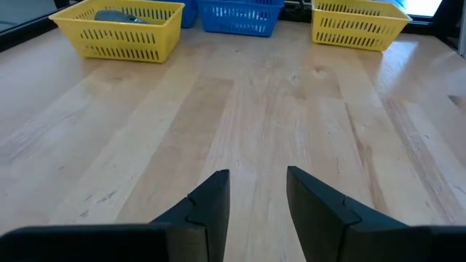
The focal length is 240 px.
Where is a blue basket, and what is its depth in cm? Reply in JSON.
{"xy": [246, 17], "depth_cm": 41.2}
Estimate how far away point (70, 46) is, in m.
0.371
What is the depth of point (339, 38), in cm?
39.8
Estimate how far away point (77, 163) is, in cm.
20.0
